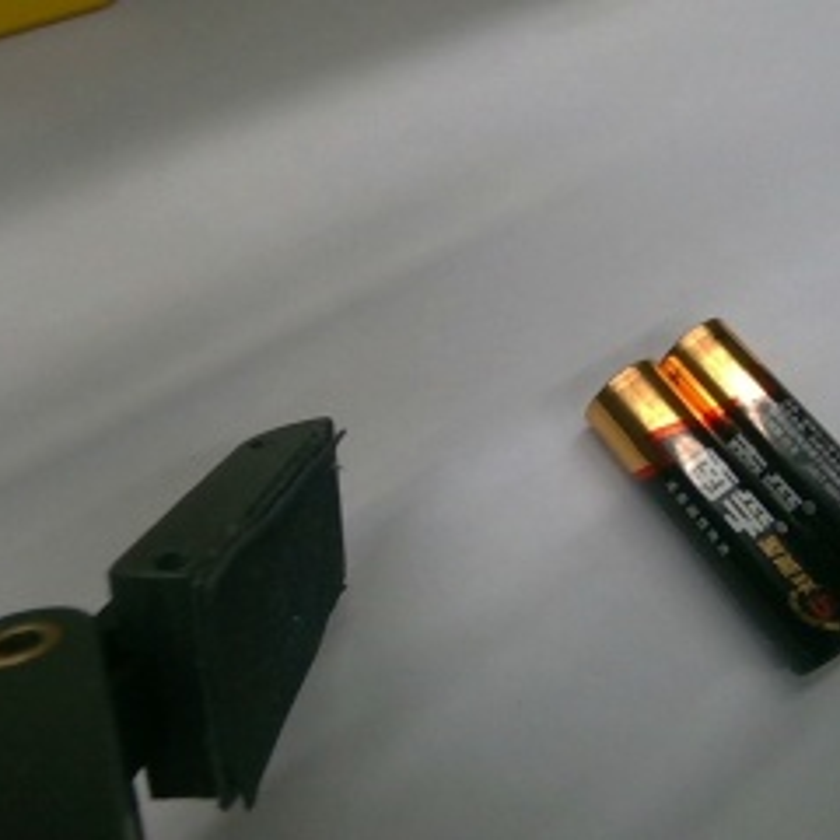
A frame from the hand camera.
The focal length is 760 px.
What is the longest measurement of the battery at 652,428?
5 cm
